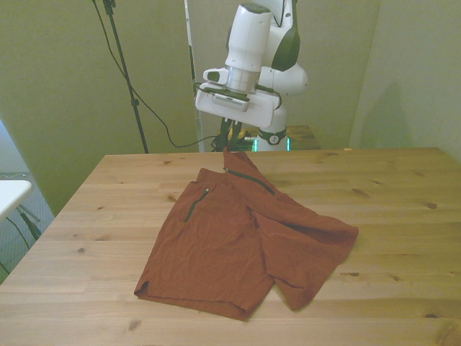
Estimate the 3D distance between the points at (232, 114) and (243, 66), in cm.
12.2
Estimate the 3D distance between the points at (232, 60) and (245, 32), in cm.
6.6
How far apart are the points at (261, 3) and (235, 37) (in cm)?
27.4
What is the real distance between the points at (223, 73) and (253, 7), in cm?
14.9
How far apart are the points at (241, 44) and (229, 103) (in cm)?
14.0
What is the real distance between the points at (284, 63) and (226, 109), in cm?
18.0
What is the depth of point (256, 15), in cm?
58.6
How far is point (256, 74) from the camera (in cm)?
64.9
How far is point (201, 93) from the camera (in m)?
0.702
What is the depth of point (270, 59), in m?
0.695
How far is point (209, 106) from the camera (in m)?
0.713
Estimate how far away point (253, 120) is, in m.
0.696
